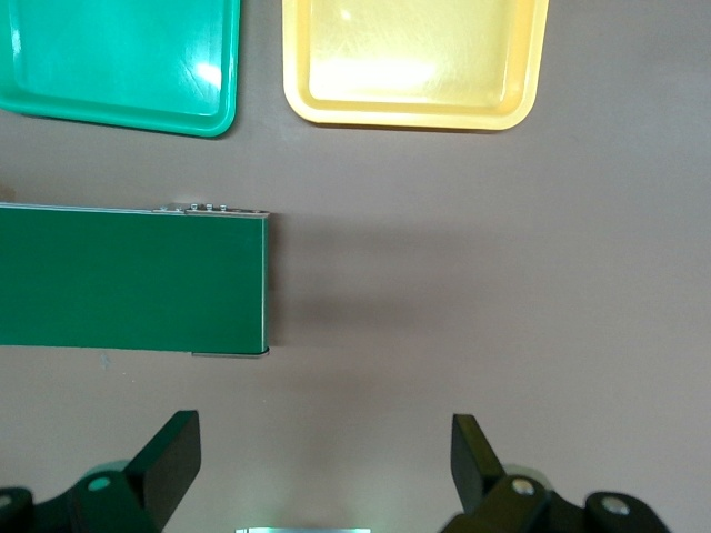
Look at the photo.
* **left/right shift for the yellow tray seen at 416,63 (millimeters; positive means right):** 76
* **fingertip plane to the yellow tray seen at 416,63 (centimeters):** 32.6
